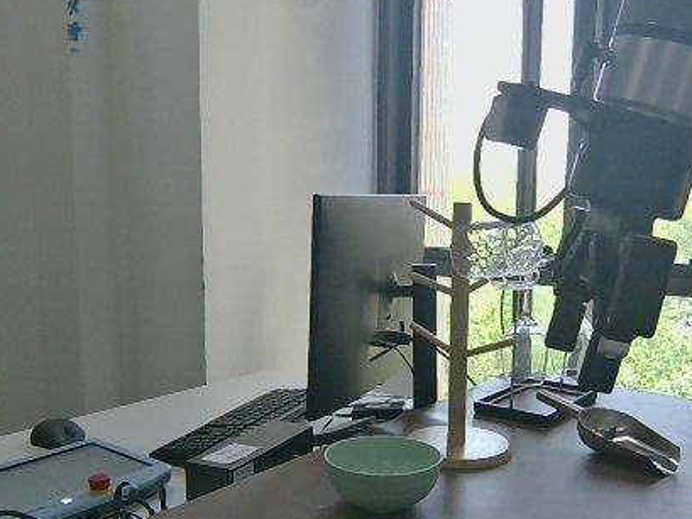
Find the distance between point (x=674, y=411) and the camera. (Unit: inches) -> Roughly 49.1 inches from the viewpoint.
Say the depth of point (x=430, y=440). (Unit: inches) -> Roughly 42.0 inches.
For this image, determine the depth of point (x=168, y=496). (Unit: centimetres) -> Around 116.9 centimetres.
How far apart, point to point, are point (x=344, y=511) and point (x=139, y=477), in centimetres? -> Approximately 44.1 centimetres.
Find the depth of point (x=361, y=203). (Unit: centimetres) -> That's 119.7 centimetres.
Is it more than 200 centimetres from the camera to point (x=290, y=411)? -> Nope.
